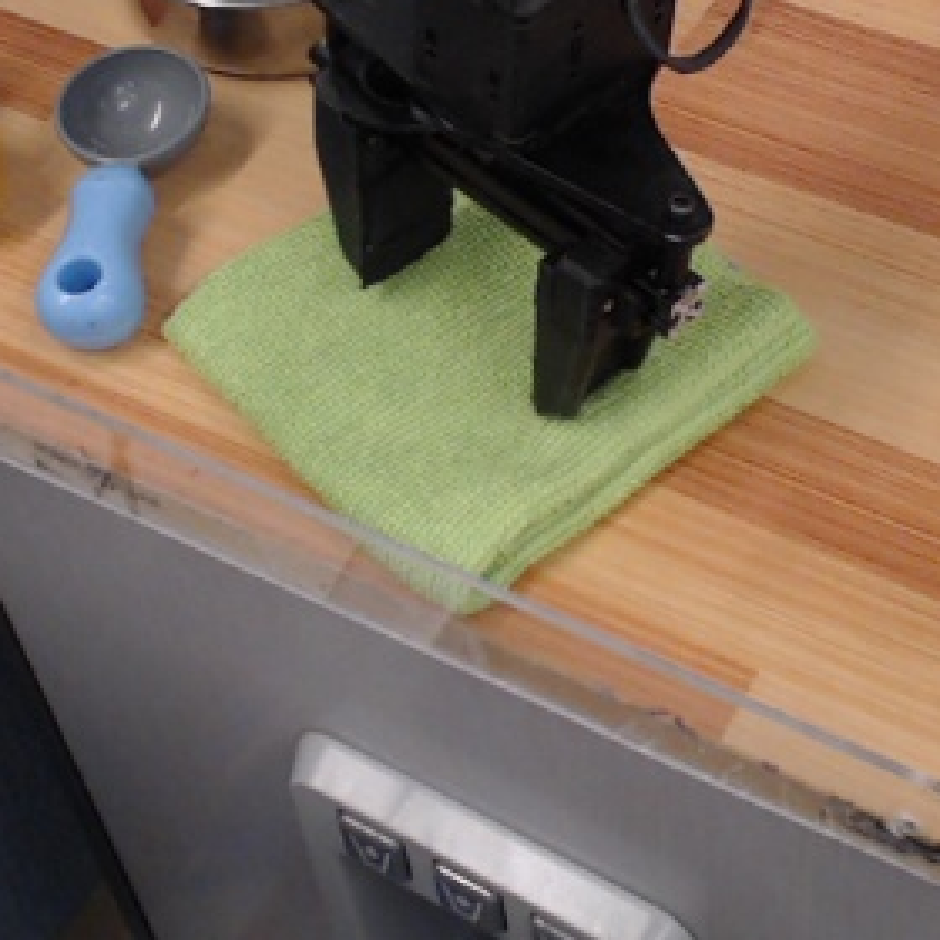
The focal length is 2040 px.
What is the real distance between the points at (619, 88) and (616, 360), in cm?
6.1
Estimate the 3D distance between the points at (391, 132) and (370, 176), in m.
0.010
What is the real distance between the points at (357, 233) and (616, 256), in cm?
7.4
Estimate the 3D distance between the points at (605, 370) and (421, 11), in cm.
9.0
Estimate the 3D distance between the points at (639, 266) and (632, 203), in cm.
1.7
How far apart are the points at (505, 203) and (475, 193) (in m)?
0.009
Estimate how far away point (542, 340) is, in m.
0.402
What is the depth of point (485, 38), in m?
0.370
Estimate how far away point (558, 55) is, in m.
0.376
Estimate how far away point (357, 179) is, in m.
0.421
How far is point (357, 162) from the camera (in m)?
0.417
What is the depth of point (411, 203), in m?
0.441
